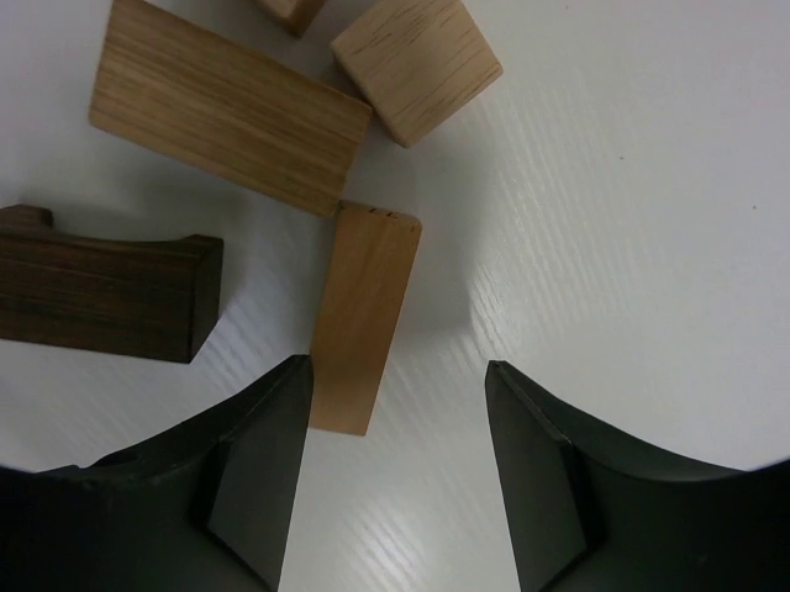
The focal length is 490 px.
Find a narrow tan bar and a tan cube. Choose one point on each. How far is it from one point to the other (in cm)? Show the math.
Narrow tan bar: at (362, 316), depth ~ 14.5 cm
Tan cube: at (416, 65), depth ~ 11.0 cm
Gap across the image ~ 6.0 cm
Depth gap = 14.5 - 11.0 = 3.5 cm
Distance = sqrt(gap across the image**2 + depth gap**2) = sqrt(6.0**2 + 3.5**2) = 6.9 cm
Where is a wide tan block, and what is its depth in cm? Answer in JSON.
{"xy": [227, 106], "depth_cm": 10.9}
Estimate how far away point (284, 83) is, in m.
0.109
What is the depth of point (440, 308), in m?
0.162
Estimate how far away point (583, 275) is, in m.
0.163
